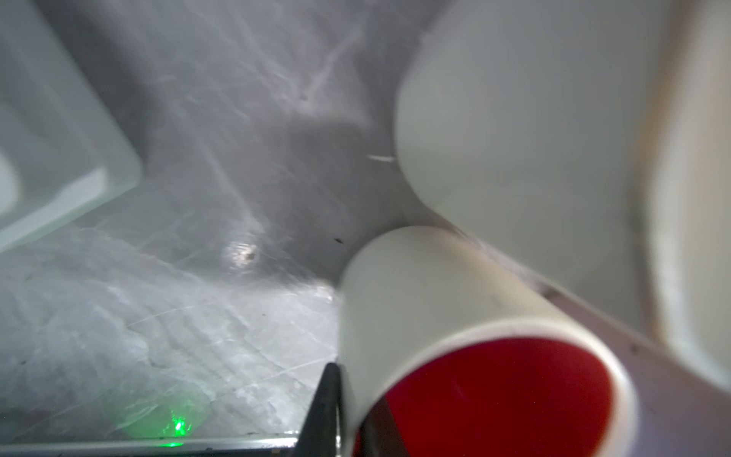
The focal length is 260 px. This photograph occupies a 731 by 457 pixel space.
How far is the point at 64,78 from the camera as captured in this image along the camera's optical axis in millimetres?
92

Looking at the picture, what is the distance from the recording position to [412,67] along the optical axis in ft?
0.384

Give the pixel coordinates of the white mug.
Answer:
(494,119)

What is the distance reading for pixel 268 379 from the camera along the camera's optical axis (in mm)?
155

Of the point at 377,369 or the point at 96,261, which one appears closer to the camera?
the point at 377,369

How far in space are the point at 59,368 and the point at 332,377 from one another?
0.523 feet

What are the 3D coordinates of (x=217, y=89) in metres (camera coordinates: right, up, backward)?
(-0.057, 0.057, -0.109)

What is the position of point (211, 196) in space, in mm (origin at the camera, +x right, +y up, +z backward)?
(-66, 15, -121)

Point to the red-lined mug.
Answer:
[434,300]

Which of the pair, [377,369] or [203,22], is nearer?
[377,369]

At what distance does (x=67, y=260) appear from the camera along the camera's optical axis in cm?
12.0

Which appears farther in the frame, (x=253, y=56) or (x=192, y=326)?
(x=192, y=326)

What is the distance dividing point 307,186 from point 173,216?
6.4 centimetres

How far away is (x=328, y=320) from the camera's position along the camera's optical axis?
0.149 m

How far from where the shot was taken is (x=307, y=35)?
0.109 m

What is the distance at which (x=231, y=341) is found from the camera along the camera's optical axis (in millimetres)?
144

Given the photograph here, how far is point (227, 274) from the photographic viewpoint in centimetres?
13.3

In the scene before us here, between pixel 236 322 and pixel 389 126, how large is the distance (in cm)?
12.7

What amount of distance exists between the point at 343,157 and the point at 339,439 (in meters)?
0.103
